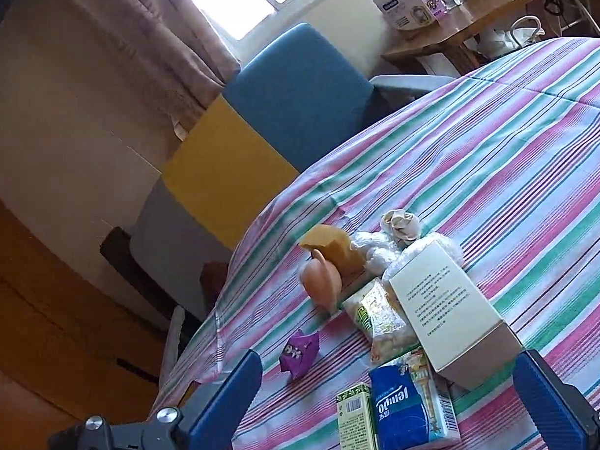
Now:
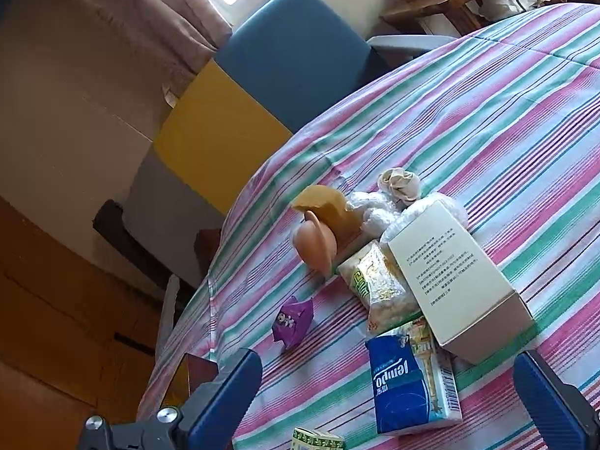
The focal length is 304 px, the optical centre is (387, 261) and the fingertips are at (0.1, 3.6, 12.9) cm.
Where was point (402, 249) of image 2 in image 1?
[402, 286]
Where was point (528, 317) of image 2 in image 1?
[517, 345]
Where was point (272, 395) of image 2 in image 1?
[278, 423]
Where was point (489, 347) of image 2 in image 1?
[482, 374]
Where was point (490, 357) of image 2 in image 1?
[484, 383]
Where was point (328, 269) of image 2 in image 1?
[333, 304]
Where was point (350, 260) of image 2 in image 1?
[354, 296]
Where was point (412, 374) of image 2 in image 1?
[412, 399]
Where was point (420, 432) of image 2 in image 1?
out of view
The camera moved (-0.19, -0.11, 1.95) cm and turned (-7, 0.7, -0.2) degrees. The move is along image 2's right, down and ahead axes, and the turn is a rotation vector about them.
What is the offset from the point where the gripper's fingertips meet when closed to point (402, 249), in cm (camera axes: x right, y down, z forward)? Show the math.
Match in image 1: (402, 286)
Lens distortion: small
With the camera's turn undone = (402, 286) rotated by (7, -0.7, 0.2) degrees = (398, 249)
Shift in x = 398 − 402 = -4 px, too small to triangulate
Depth ≈ 20.9 cm
Right of the camera = (x − centre x) × depth ÷ focal length = (402 − 387) × 20.9 ÷ 304 = 1.0 cm
Down from the camera = (y − centre y) × depth ÷ focal length = (249 − 261) × 20.9 ÷ 304 = -0.8 cm
Offset = (right, down, depth) − fingertips = (1.0, -0.8, 20.9) − (0.1, 3.6, 12.9) = (0.9, -4.4, 8.0) cm
Between the fingers? no
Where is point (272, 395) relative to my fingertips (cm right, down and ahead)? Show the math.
Match in image 1: (278, 423)
Lens distortion: too large to triangulate
Depth ≈ 29.3 cm
Right of the camera ≈ -12.6 cm
Down from the camera ≈ 14.8 cm
Offset = (right, down, depth) − fingertips = (-12.6, 14.8, 29.3) − (0.1, 3.6, 12.9) = (-12.7, 11.2, 16.4) cm
Between the fingers? no
